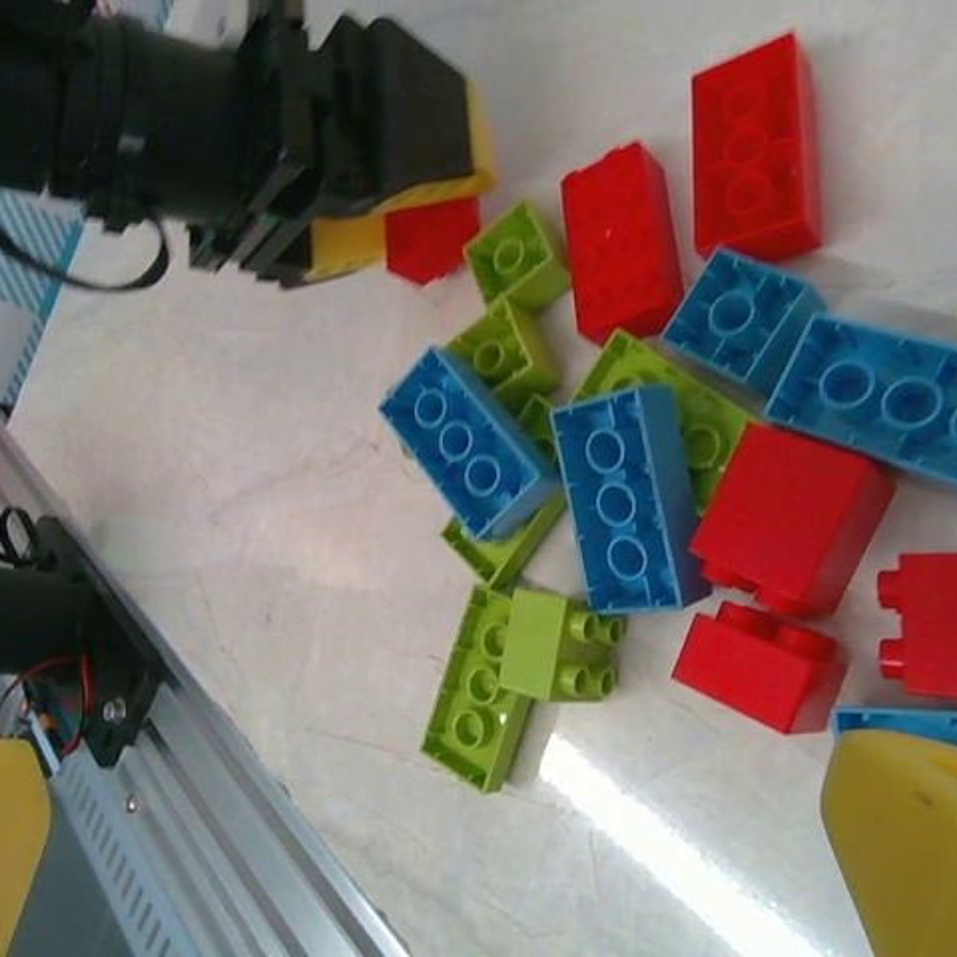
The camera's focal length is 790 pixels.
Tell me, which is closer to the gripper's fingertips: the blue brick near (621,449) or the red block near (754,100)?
the blue brick
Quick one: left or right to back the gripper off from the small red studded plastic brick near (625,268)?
left
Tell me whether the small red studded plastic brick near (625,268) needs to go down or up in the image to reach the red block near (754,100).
up
